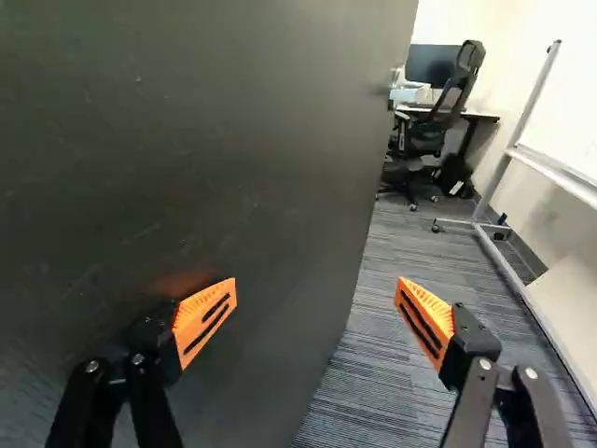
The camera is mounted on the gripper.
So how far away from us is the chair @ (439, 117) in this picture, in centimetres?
176.9 cm
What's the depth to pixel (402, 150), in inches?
77.2 in
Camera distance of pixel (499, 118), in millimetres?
2074 mm
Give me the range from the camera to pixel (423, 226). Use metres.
1.908 m
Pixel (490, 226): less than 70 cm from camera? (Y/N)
N
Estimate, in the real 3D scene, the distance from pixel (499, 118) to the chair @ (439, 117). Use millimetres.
841 mm
